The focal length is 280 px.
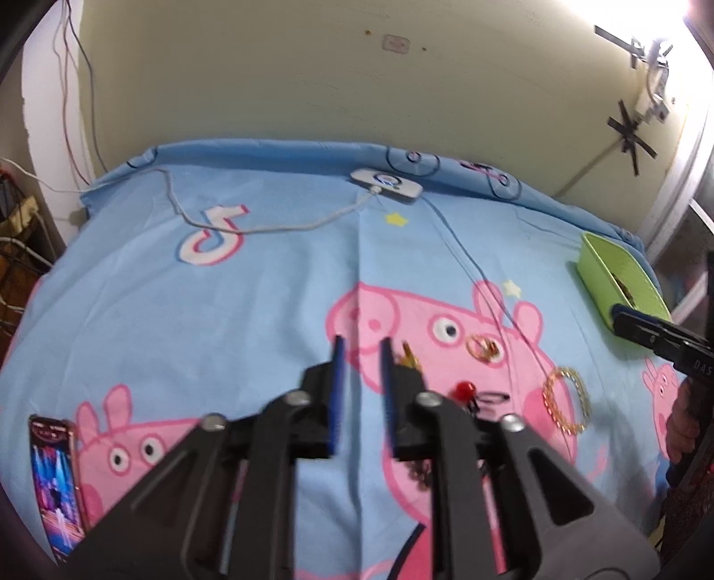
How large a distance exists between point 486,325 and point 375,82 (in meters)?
0.33

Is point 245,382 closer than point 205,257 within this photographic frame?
Yes

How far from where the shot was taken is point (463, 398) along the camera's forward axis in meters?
0.17

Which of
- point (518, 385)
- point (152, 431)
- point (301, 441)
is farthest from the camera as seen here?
point (518, 385)

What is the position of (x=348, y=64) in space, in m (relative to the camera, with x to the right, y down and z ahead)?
(-0.016, -0.290, 0.279)

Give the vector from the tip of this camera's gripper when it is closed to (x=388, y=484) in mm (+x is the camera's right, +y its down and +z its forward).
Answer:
(17, 87, 3)

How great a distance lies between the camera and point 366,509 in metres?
0.12

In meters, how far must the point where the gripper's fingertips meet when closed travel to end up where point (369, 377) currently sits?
0.06

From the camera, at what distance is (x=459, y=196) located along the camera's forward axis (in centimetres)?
38.8

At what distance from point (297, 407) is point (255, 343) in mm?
127

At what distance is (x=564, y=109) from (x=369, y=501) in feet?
1.84

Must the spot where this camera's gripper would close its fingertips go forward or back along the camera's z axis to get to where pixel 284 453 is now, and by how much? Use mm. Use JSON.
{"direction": "back", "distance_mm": 73}

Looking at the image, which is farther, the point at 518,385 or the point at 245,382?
the point at 518,385

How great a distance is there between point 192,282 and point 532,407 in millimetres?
309

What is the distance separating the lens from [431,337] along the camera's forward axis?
0.702 ft

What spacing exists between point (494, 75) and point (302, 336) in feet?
1.38

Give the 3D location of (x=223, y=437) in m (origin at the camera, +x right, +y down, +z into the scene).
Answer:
(-0.037, 0.042, 0.060)

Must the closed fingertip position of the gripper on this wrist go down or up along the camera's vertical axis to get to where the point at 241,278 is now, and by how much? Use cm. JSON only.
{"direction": "up", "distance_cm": 3.9}

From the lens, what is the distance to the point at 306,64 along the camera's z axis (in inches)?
10.83

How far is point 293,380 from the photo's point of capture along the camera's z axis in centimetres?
17.3

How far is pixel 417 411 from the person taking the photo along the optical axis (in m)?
0.07

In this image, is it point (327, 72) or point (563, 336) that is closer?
point (563, 336)

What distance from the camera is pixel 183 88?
26.7cm

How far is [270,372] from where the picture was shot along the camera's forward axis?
0.571 ft

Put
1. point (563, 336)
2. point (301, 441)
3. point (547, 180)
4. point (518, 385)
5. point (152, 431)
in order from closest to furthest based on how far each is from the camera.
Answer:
point (301, 441), point (152, 431), point (518, 385), point (563, 336), point (547, 180)

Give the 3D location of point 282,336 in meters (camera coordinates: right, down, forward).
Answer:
(-0.057, 0.039, 0.194)

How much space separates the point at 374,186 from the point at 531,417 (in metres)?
0.32
